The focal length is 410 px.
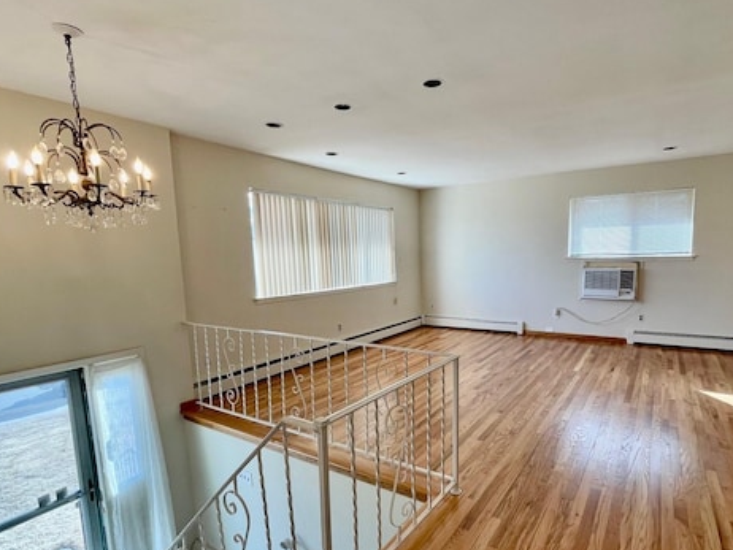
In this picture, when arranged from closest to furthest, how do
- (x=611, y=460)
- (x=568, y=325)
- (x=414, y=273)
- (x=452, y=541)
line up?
1. (x=452, y=541)
2. (x=611, y=460)
3. (x=568, y=325)
4. (x=414, y=273)

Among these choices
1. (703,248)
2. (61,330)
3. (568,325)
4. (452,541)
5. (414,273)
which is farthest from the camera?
(414,273)

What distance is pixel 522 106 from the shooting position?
324 centimetres

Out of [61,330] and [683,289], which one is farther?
[683,289]

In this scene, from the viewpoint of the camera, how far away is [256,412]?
12.2 feet

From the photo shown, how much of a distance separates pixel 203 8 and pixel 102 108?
6.18ft

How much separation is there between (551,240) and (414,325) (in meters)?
2.74

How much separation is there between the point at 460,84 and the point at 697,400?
3492 millimetres

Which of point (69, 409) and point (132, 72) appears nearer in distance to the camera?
point (132, 72)

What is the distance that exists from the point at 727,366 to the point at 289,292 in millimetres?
5210

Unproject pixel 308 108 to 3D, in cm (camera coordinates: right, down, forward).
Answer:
(-41, -125, 334)

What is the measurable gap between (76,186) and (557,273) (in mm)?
5837

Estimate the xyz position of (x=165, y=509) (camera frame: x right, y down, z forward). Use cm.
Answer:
(-169, 203, 360)

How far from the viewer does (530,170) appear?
230 inches

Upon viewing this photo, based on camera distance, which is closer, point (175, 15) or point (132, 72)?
point (175, 15)

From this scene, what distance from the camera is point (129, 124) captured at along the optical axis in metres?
3.73

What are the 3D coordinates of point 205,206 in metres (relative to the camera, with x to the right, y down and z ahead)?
(-1.54, -0.64, 4.33)

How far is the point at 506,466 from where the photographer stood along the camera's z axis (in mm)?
2598

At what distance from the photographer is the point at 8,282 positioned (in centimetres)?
304

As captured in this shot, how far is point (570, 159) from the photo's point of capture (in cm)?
510

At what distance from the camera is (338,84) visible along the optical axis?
2.88 m

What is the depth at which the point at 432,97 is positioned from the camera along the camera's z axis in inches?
121

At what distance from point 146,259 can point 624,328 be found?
234 inches
